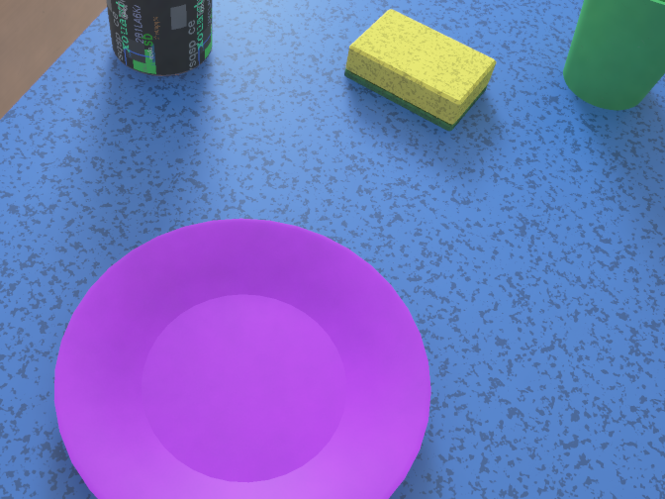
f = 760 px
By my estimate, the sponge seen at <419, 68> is 54 centimeters from the camera.
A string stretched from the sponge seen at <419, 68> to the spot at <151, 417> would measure 31 centimeters.
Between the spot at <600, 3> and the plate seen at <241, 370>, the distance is 35 centimeters.
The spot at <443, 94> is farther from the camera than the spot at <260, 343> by 11 centimeters.
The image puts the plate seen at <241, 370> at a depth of 41 centimeters.
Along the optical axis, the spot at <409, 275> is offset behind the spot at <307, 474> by 9 centimeters.
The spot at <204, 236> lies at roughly 44 centimeters from the camera.
